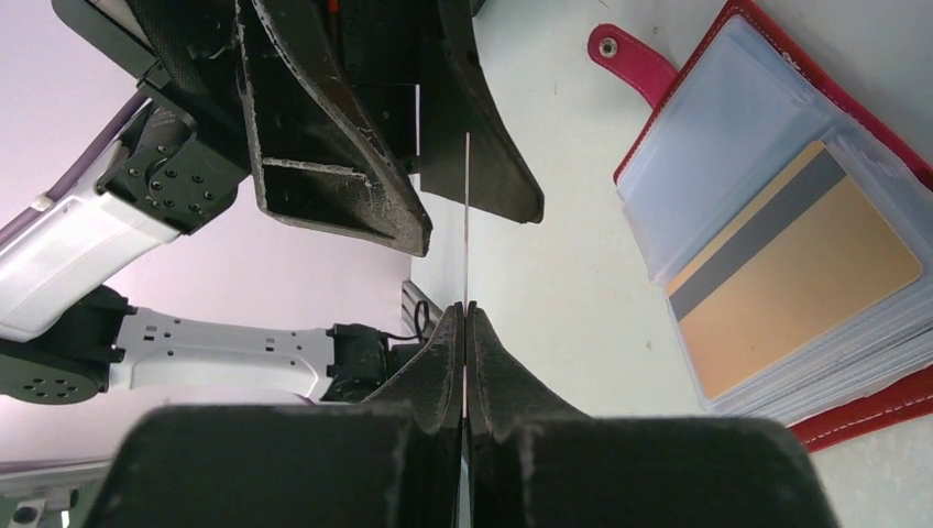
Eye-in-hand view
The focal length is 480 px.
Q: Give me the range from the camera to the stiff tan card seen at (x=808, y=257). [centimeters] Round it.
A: roughly 15 centimeters
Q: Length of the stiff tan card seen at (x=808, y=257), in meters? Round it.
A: roughly 0.08 meters
